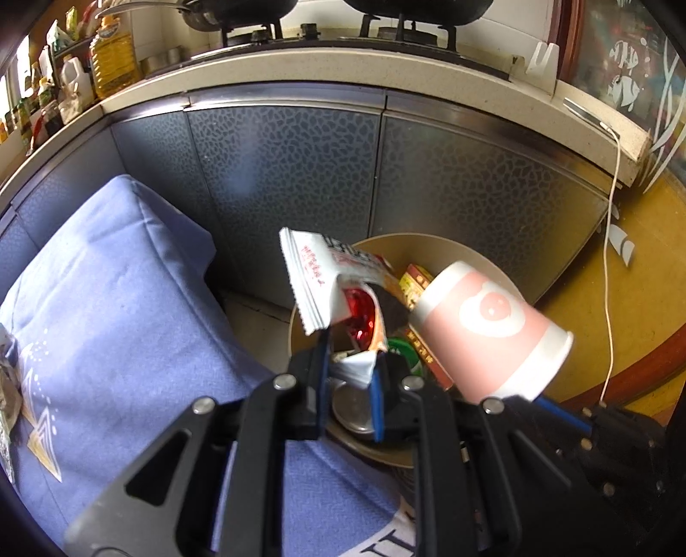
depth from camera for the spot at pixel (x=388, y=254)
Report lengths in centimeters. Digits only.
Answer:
27
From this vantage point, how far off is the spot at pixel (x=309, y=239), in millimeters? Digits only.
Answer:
135
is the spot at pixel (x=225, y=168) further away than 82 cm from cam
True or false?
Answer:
false
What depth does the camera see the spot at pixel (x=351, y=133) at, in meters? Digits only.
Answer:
0.33
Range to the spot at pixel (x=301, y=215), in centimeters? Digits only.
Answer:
49
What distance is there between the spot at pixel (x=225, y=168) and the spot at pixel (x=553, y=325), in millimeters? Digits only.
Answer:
544
